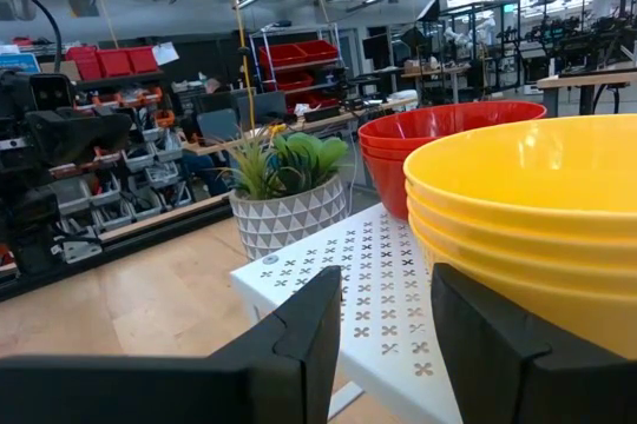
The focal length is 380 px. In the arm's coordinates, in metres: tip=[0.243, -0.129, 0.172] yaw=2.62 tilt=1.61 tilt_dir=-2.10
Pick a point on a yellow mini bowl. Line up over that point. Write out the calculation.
Yellow mini bowl: pixel (582, 252)
Going straight down, the gripper lands at: (402, 400)
Gap right in the picture ≈ 0.043 m
Gap up in the picture ≈ -0.024 m, after correcting for the viewing angle (in raw pixels, the point is above the landing spot)
Picture right, in the arm's axes = (cos(yaw), sin(yaw)) = (cos(2.62), sin(2.62)) = (-0.867, 0.498)
Picture up, in the arm's axes = (-sin(yaw), cos(yaw)) = (-0.498, -0.867)
Move = gap right × picture right + gap up × picture up = 0.043 × (-0.867, 0.498) + (-0.024) × (-0.498, -0.867) = (-0.025, 0.042) m
Target = tip + move = (0.243, -0.129) + (-0.025, 0.042) = (0.218, -0.087) m
Length of the move = √((-0.025)² + 0.042²) = 0.049 m
Lined up before moving (within 0.02 m)? 0.049 ≥ 0.02, so no
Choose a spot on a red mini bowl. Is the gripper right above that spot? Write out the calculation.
Red mini bowl: pixel (406, 130)
Going straight down, the gripper lands at: (402, 400)
Gap right in the picture ≈ 0.040 m
Gap up in the picture ≈ 0.199 m
Picture right, in the arm's axes = (cos(yaw), sin(yaw)) = (cos(2.62), sin(2.62)) = (-0.867, 0.498)
Picture up, in the arm's axes = (-sin(yaw), cos(yaw)) = (-0.498, -0.867)
Move = gap right × picture right + gap up × picture up = 0.040 × (-0.867, 0.498) + 0.199 × (-0.498, -0.867) = (-0.134, -0.153) m
Target = tip + move = (0.243, -0.129) + (-0.134, -0.153) = (0.109, -0.282) m
Length of the move = √((-0.134)² + (-0.153)²) = 0.203 m
Lined up (within 0.02 m)? 0.203 ≥ 0.02, so no
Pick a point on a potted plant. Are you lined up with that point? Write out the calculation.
Potted plant: pixel (288, 200)
Going straight down, the gripper lands at: (402, 400)
Gap right in the picture ≈ -0.077 m
Gap up in the picture ≈ 0.276 m
Picture right, in the arm's axes = (cos(yaw), sin(yaw)) = (cos(2.62), sin(2.62)) = (-0.867, 0.498)
Picture up, in the arm's axes = (-sin(yaw), cos(yaw)) = (-0.498, -0.867)
Move = gap right × picture right + gap up × picture up = -0.077 × (-0.867, 0.498) + 0.276 × (-0.498, -0.867) = (-0.071, -0.278) m
Target = tip + move = (0.243, -0.129) + (-0.071, -0.278) = (0.172, -0.407) m
Length of the move = √((-0.071)² + (-0.278)²) = 0.287 m
Lined up (within 0.02 m)? 0.287 ≥ 0.02, so no
